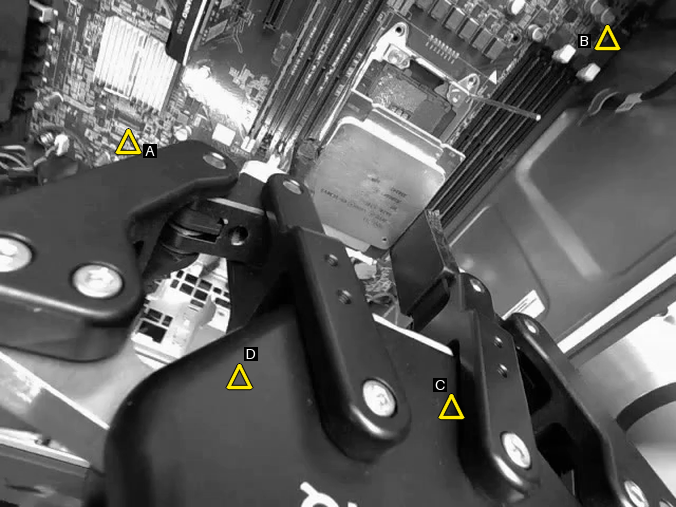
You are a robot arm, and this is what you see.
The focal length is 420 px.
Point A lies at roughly 294 millimetres from the camera.
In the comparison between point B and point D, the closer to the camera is point D.
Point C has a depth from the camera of 83 millimetres.
